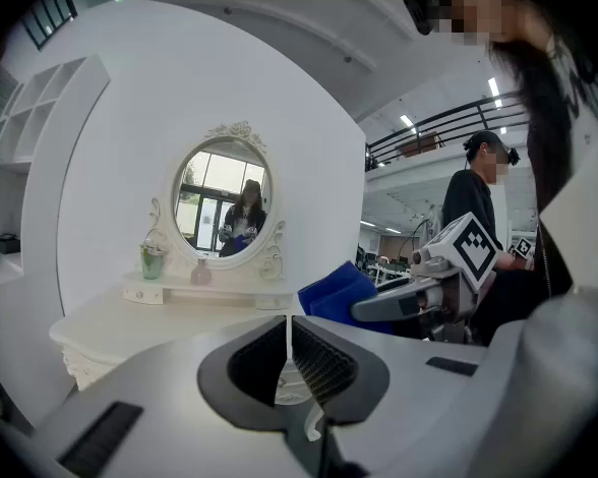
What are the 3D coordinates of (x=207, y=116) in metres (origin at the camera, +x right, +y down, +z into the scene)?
(-0.422, -0.576, 0.536)

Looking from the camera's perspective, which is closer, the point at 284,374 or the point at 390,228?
the point at 284,374

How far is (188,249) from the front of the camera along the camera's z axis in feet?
1.86

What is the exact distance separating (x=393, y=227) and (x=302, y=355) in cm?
523.7

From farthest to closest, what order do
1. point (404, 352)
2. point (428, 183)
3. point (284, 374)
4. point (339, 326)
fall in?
point (428, 183), point (284, 374), point (339, 326), point (404, 352)

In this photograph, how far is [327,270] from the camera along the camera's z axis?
92.7 cm

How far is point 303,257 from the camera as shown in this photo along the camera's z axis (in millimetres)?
832

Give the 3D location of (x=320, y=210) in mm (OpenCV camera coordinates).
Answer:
(127, -169, 876)

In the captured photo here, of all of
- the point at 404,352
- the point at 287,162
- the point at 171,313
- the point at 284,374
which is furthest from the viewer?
the point at 287,162

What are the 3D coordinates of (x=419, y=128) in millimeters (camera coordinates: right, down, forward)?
(2450, -2230, 2234)

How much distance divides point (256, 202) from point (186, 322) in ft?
1.95

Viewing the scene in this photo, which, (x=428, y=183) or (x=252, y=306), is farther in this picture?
(x=428, y=183)

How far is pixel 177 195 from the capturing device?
548 mm

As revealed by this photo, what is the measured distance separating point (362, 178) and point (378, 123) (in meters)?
4.93

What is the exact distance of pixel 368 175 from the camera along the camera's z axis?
3.24 m

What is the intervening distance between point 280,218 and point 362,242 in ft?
14.59

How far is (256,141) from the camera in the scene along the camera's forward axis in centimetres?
65.6

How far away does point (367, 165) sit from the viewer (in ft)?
11.13

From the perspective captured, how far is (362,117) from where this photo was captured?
3498mm

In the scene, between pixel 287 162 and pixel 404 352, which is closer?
pixel 404 352

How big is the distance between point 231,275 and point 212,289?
0.14 metres

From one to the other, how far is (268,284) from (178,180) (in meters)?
0.64

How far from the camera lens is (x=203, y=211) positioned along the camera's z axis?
0.62 m
